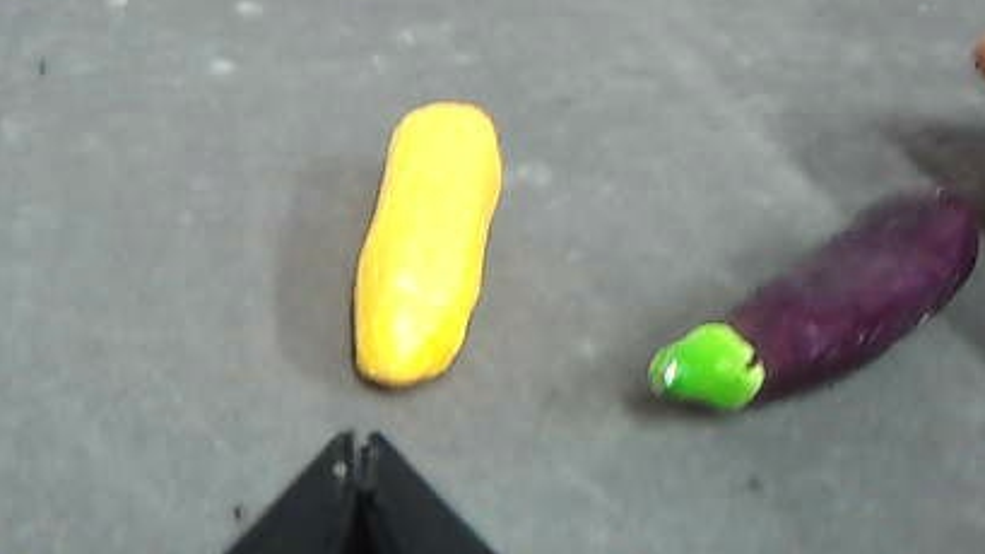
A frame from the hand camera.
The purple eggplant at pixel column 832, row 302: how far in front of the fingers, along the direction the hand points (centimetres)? 19.6 centimeters.
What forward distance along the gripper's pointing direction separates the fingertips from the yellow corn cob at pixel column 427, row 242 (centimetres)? 19.5 centimeters.
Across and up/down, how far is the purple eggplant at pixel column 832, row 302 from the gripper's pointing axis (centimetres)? Right by 14.6 centimeters; down by 6.2 centimeters.
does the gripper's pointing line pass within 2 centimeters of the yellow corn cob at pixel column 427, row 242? No.
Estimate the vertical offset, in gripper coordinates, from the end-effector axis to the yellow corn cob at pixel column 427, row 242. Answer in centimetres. Down by 4.2 centimeters.
